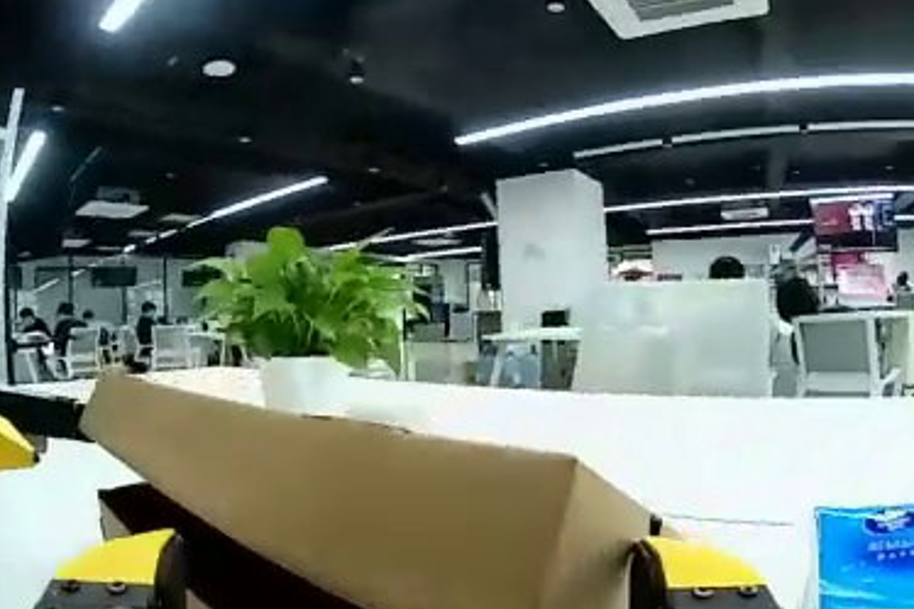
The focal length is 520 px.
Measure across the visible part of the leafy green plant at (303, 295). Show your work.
Actual span ≈ 36.7 cm
Edges: (207, 285), (418, 307)
Span in pixels = √((418 - 207)² + (307 - 285)²) = 212 px
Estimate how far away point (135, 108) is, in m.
3.37
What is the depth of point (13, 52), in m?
2.33
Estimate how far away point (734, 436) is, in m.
0.60
